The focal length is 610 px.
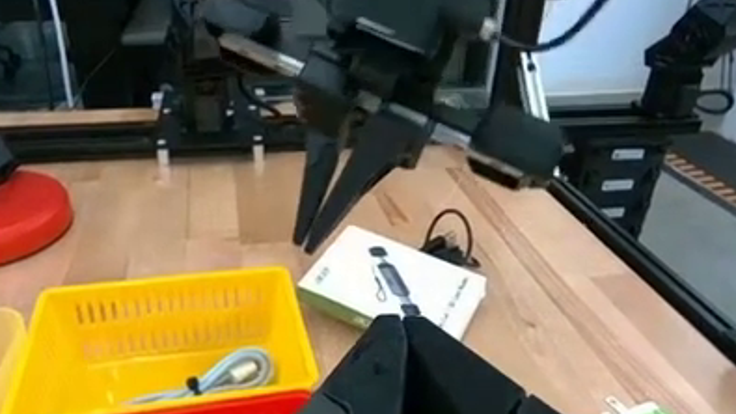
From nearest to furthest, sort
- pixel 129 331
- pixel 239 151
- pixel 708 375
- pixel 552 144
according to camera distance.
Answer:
1. pixel 552 144
2. pixel 129 331
3. pixel 708 375
4. pixel 239 151

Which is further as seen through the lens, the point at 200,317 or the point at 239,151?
the point at 239,151

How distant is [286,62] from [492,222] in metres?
0.330

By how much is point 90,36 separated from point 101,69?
0.173ft

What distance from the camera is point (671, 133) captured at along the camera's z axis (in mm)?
823

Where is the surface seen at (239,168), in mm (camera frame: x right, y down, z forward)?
(-145, -42, 669)

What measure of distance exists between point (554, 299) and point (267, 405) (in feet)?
0.890

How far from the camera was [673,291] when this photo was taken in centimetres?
49.5

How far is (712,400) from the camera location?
390 millimetres

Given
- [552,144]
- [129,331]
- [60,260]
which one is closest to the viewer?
[552,144]

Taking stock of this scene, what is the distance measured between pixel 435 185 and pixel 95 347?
1.287ft

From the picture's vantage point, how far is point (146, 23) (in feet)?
3.171

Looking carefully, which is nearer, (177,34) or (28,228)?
(28,228)

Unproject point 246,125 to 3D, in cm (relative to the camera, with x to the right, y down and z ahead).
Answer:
(-14.5, -9.5, 71.2)

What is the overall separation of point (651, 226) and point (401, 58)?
2343mm

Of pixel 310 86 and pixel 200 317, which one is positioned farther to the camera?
pixel 200 317

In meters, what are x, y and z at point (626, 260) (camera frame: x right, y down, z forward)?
(0.230, 0.048, 0.550)

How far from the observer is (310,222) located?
0.309 metres

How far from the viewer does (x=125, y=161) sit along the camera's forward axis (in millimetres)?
671

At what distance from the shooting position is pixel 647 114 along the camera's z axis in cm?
83.8

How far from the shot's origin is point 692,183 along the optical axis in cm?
276.7

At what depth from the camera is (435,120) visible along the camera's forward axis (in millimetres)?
301

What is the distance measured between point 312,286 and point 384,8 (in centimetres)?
22.6
